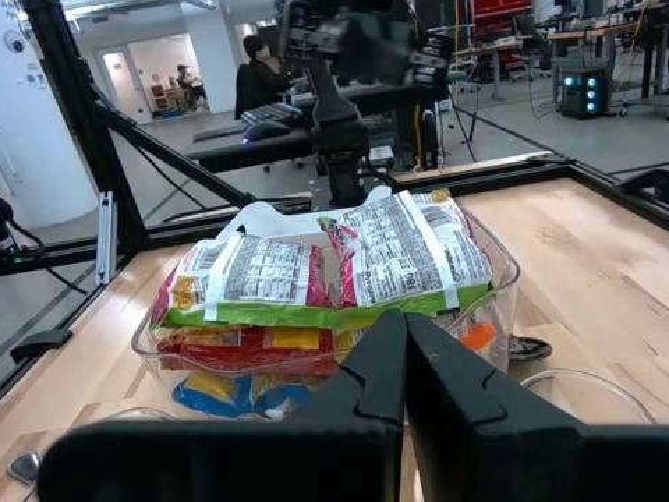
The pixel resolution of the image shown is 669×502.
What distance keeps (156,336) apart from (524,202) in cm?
55.3

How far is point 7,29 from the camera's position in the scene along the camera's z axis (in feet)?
11.357

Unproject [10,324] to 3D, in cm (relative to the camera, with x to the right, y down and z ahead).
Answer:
(-184.1, 41.7, 268.2)

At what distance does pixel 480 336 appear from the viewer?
28.5cm

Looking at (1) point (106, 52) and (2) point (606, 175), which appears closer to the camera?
(2) point (606, 175)

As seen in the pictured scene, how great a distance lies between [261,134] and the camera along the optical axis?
1.221m

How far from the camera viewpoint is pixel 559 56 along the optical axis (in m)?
4.792

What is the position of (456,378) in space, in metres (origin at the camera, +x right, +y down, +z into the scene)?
(0.019, 0.020, 0.069)

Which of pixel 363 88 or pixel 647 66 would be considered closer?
pixel 363 88

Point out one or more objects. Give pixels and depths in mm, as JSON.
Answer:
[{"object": "bin", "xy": [312, 364], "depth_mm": 297}]

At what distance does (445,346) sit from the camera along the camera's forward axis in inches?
3.22

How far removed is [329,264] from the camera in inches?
13.35

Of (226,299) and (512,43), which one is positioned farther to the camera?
(512,43)

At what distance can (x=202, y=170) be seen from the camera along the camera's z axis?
72.9 cm

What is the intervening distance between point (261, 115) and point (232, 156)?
23.8cm

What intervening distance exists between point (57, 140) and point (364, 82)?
4001 mm

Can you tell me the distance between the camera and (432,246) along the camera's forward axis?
0.963 ft

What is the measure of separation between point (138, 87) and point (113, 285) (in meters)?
4.880
